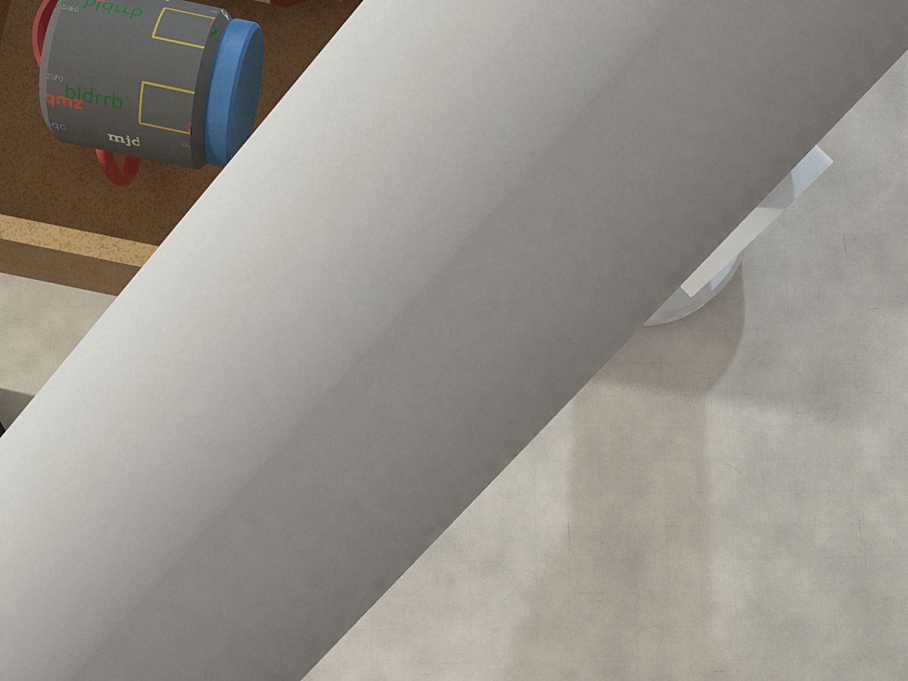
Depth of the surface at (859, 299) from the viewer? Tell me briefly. About 81.4 cm from the camera.
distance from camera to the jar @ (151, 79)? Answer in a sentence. It's about 62.9 cm away.
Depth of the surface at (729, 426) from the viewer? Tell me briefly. 80.3 cm.
